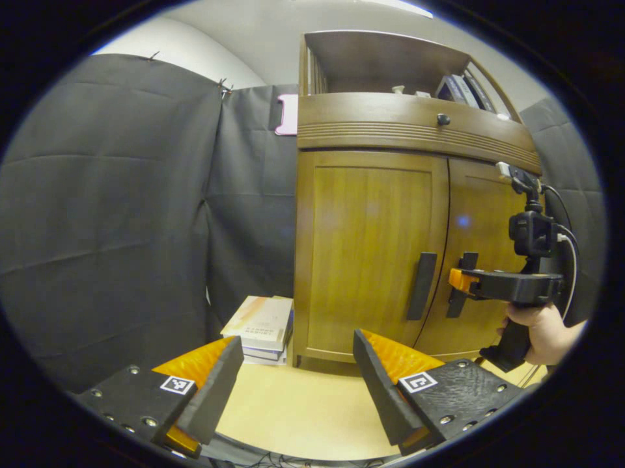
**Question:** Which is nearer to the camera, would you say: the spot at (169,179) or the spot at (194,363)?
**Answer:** The spot at (194,363) is in front.

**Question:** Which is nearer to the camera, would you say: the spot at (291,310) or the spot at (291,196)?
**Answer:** The spot at (291,310) is in front.

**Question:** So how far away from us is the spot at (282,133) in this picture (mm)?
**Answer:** 958 millimetres from the camera.

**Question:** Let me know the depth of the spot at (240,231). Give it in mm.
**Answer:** Maybe 958 millimetres.

